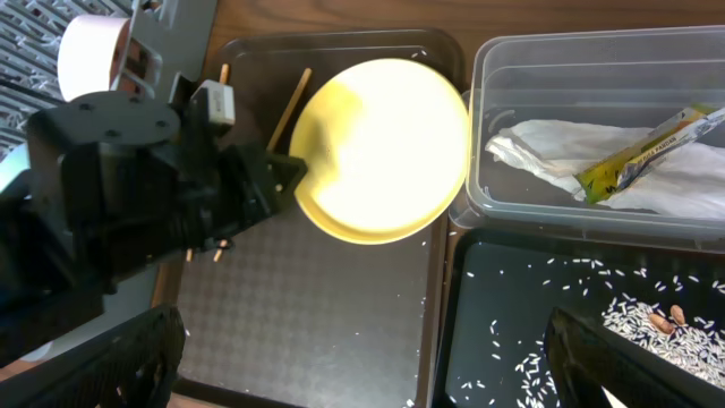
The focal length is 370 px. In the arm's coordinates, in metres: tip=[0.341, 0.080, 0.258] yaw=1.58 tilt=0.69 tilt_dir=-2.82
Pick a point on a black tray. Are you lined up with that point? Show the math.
Black tray: pixel (506, 298)
Going straight down, the gripper lands at: (430, 300)
Offset right in the picture ≈ 0.068 m
Offset up in the picture ≈ 0.002 m
Picture right, in the arm's axes = (cos(yaw), sin(yaw)) = (cos(1.58), sin(1.58)) = (-0.009, 1.000)
Picture up, in the arm's axes = (-sin(yaw), cos(yaw)) = (-1.000, -0.009)
Move = offset right · picture right + offset up · picture up = 0.068 · (-0.009, 1.000) + 0.002 · (-1.000, -0.009) = (-0.003, 0.068) m
Target = tip + move = (0.341, 0.080) + (-0.003, 0.068) = (0.338, 0.148) m
Length of the move = √((-0.003)² + 0.068²) = 0.068 m
Lined up (within 0.02 m)? 0.068 ≥ 0.02, so no
